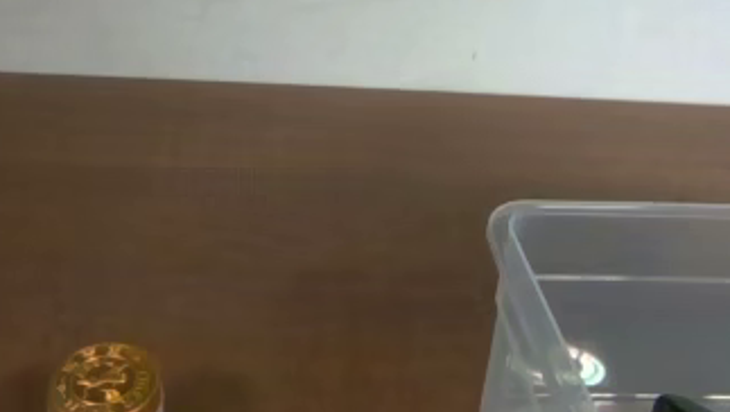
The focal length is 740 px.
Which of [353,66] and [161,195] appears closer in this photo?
[161,195]

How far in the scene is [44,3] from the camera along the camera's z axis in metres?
0.576

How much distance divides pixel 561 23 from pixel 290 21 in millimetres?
224

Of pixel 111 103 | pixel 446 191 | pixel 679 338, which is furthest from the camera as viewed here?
pixel 111 103

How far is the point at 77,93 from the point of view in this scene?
0.576 meters

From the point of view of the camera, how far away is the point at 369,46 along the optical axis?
0.615 meters

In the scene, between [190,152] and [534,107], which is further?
[534,107]

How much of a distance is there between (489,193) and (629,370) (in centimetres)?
18.5

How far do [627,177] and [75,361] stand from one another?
40.4 cm

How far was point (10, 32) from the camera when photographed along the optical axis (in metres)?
0.586

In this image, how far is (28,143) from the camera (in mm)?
499

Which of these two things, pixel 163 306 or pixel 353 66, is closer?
pixel 163 306

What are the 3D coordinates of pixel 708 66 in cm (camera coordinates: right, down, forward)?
(29.0, -11.9, 64.6)

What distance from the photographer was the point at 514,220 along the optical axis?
27.2 cm

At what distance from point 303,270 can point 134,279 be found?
0.092 m

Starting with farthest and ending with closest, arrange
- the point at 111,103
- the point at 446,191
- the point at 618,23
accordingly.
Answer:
the point at 618,23
the point at 111,103
the point at 446,191

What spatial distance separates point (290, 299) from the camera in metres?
0.384

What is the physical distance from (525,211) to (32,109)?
1.375ft

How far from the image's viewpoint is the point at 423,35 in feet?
2.014

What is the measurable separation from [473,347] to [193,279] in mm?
149

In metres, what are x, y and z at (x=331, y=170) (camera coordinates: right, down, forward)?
(-0.024, -0.024, 0.503)

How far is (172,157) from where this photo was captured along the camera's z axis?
499 millimetres

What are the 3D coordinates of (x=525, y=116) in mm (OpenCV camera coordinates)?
(129, -73, 609)
